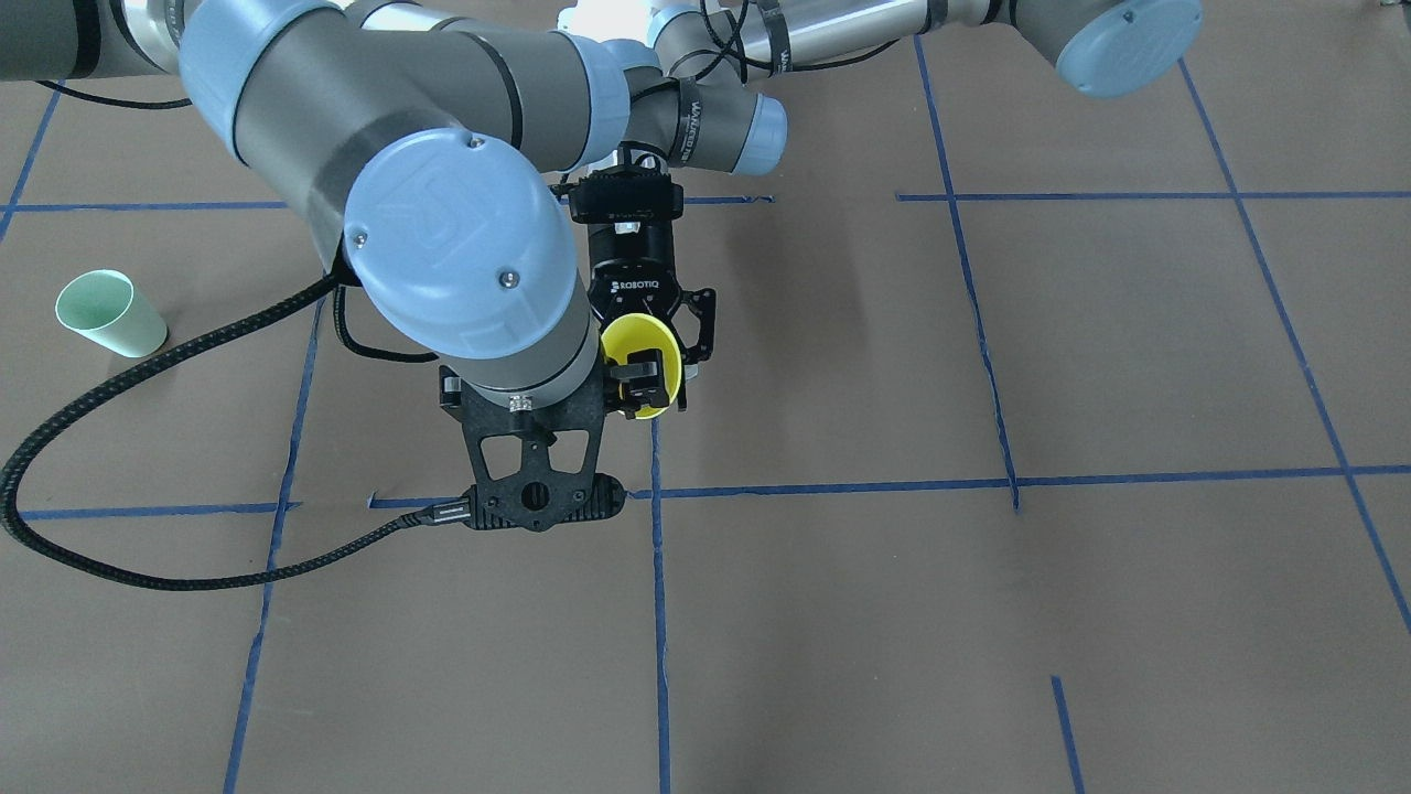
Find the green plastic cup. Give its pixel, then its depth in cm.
(104, 306), 85.5 cm
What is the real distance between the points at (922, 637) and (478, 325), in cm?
65.4
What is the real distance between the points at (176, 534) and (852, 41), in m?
0.874
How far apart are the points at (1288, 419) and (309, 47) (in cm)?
105.8
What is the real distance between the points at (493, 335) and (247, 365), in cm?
74.7
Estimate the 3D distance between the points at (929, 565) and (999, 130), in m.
0.636
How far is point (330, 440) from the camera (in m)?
0.844
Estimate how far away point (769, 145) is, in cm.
72.2
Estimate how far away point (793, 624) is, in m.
0.784
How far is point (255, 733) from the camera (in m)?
0.725
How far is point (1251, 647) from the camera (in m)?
0.790
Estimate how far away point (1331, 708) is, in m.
0.778
